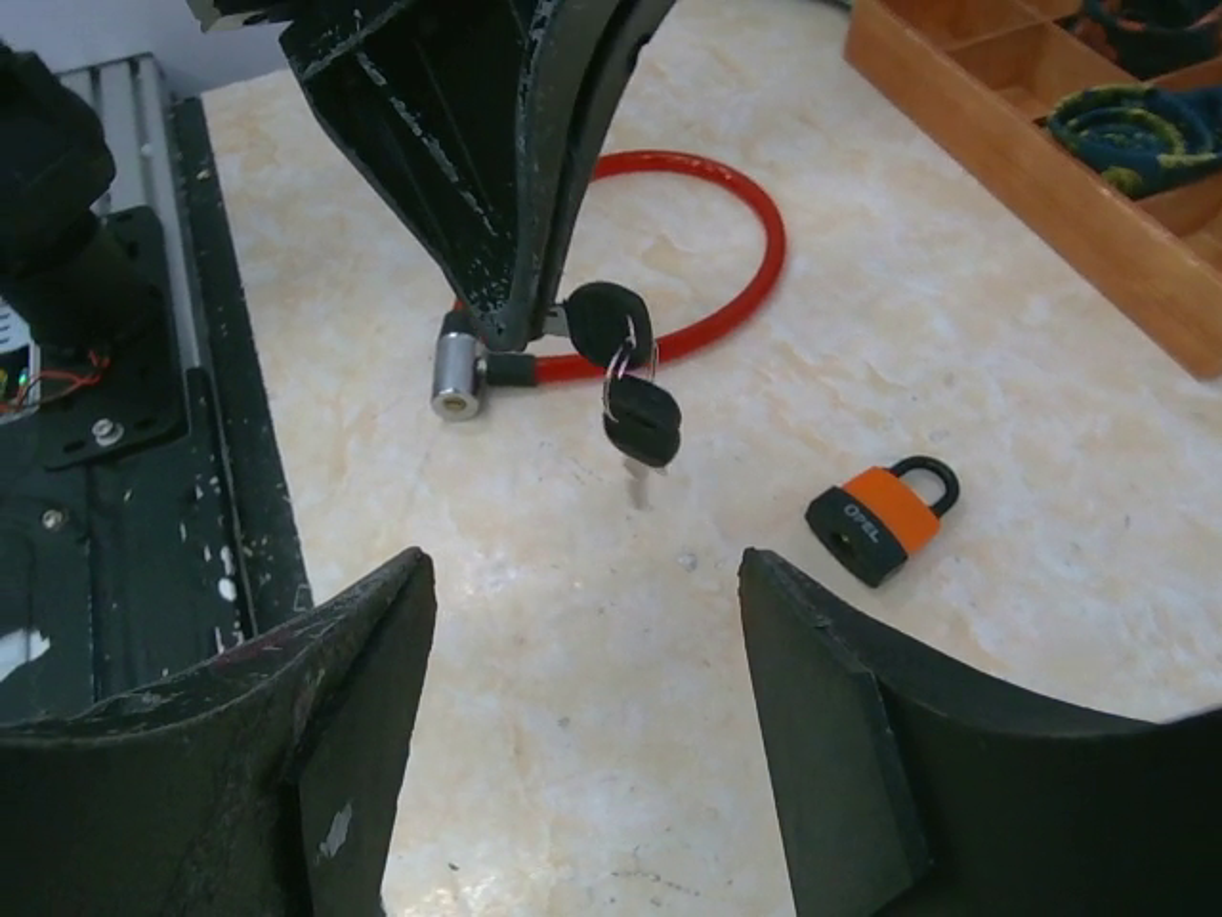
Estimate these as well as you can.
### If the arm's fingers were set just wide enough for the key @ 604,314, would they be too narrow for the padlock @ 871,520?
yes

### Moving straight at a fixed speed, which of the key @ 604,314 or the padlock would take the camera more seconds to touch?
the padlock

### If the padlock were moved to the other side of the key @ 604,314, which way would it travel in the picture, left or right?
left

### If a second camera were placed far out along the first camera's view direction, facing back at it, which object would it see as more distant, the padlock or the key @ 604,314?
the key

### Which sits closer to the frame's right border: the key @ 604,314 or the padlock?
the padlock

### Is it a mistake to try to cover the padlock with a cloth cut exactly to the outline of the key @ 604,314?
yes

